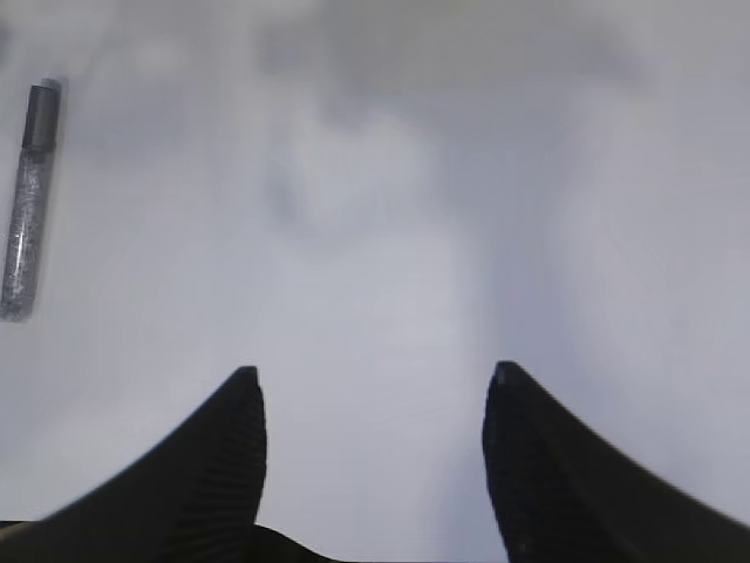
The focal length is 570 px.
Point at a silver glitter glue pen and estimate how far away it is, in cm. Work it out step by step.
Location: (38, 147)
Opposite edges: (14, 320), (46, 81)
Size in the image = √((46 - 14)² + (320 - 81)²) = 241 px
Real size ≈ 13.2 cm
Depth = focal length × real size / size in the image = 570 × 13.2 / 241 = 31.2 cm
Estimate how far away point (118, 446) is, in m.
0.341
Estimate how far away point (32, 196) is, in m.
0.307
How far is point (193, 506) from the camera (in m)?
0.077
